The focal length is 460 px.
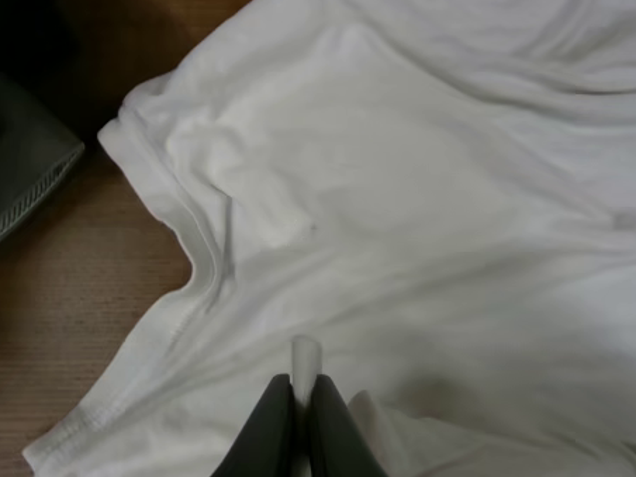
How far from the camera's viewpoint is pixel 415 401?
23.4 cm

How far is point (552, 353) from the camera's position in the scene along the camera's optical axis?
9.76 inches

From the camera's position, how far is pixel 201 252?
0.751ft

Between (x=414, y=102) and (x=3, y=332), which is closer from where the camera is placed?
(x=3, y=332)

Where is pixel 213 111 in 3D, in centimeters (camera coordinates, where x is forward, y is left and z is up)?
(23.9, 5.5, 6.7)

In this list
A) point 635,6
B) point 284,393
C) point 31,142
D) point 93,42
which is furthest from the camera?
point 635,6

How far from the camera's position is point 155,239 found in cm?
22.6

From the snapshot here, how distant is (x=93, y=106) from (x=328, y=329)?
166 millimetres

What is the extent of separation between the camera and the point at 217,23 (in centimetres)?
24.7

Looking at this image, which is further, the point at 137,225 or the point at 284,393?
the point at 137,225

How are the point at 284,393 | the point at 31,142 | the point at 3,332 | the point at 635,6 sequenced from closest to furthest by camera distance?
the point at 284,393 → the point at 31,142 → the point at 3,332 → the point at 635,6

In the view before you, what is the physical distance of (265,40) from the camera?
24.8cm

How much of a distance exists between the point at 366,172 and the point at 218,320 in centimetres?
10.9

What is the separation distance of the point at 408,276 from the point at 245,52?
0.149 metres

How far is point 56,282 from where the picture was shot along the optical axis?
8.54 inches

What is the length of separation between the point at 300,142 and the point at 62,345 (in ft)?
0.508

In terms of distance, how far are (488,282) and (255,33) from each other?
186 millimetres

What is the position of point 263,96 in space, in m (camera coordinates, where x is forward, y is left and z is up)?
(0.244, 0.029, 0.076)

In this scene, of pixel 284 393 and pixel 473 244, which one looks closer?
pixel 284 393

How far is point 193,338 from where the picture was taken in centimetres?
22.1

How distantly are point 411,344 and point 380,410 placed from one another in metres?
0.037

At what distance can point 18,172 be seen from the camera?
0.190 meters

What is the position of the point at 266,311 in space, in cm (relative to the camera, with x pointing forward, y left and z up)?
(22.9, 2.6, -3.7)
